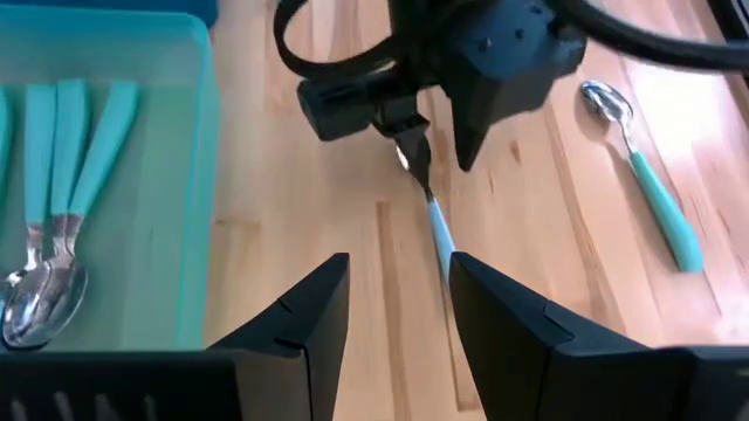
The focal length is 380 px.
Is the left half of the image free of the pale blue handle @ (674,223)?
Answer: yes
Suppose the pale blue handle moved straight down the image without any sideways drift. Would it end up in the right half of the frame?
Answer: yes
